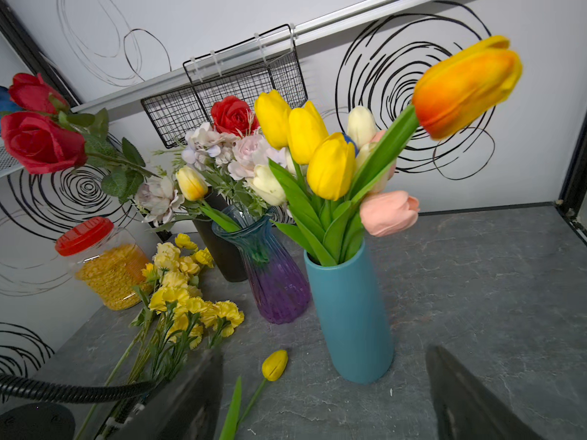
What's the actual width across the yellow-orange tulip seen at 464,84? 29 mm
Report the depth value at the yellow-orange tulip seen at 464,84. 108 mm
